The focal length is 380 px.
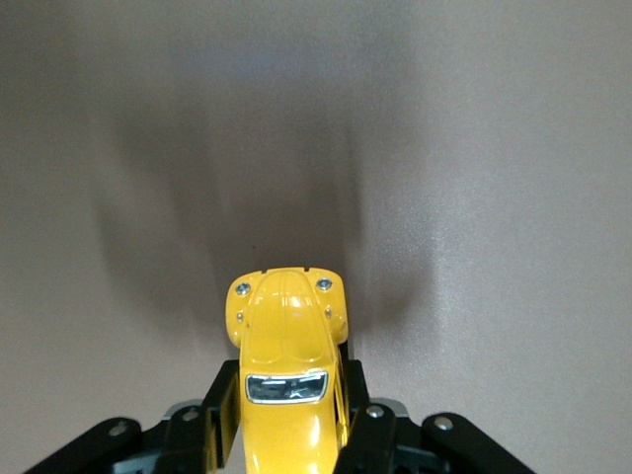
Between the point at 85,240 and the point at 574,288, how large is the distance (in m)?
0.206

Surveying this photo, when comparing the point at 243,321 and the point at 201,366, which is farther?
the point at 201,366

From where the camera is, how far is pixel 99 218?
0.164 metres

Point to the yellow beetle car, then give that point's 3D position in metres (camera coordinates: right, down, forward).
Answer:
(288, 365), at (-0.010, 0.041, 0.124)

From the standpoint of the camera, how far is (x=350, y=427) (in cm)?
12.5

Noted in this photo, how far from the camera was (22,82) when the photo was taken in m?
0.157

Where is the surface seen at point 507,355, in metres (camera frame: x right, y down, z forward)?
(0.079, 0.049, 0.159)

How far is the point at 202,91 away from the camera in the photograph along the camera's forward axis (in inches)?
5.97

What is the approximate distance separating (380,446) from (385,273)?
7.5cm

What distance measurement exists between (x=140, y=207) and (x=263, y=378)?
0.296ft

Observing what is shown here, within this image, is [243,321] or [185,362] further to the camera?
[185,362]

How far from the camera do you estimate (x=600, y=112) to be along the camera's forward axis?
141mm

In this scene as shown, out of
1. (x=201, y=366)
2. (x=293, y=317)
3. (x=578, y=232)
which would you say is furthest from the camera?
(x=201, y=366)

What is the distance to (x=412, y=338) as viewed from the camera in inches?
6.34

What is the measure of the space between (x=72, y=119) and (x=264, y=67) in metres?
0.084

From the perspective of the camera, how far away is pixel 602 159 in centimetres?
14.3

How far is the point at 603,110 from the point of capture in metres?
0.140

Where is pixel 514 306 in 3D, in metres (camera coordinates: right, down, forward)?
(0.080, 0.028, 0.155)
